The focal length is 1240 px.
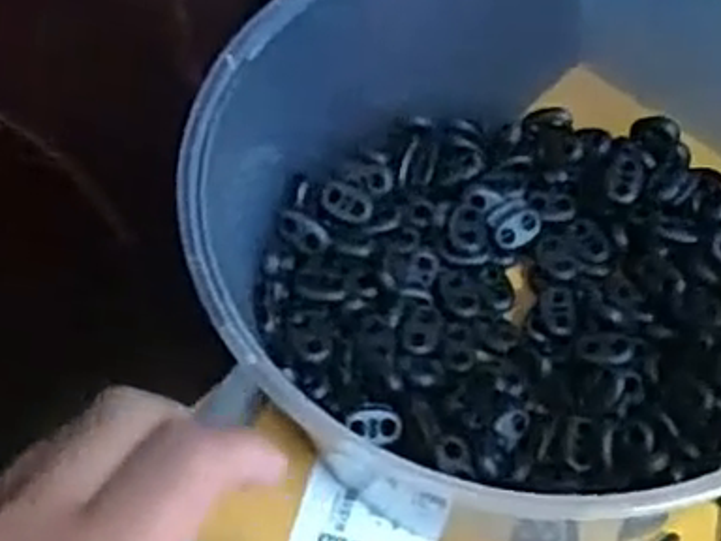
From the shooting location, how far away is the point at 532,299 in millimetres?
471

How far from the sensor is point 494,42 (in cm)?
50.5

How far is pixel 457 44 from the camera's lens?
0.494 metres

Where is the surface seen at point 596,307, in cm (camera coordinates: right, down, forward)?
(9.0, 1.4, 46.4)

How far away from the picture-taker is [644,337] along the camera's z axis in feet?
1.459

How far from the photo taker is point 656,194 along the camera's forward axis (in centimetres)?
47.6

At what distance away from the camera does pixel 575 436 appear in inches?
16.53

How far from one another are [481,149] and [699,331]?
4.80 inches

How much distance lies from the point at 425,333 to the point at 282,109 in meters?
0.094

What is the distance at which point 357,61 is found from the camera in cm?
46.6

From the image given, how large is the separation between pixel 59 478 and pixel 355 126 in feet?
0.644

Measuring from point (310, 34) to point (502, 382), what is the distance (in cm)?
14.0

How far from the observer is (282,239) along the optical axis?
45.2cm

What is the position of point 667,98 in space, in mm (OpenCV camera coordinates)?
(127, -71, 503)

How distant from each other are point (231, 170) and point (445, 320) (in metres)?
0.100

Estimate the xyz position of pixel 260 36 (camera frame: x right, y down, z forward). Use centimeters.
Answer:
(-3.3, -7.9, 42.8)

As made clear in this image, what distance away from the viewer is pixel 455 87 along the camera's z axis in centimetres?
49.9

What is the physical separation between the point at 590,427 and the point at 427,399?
0.058 metres
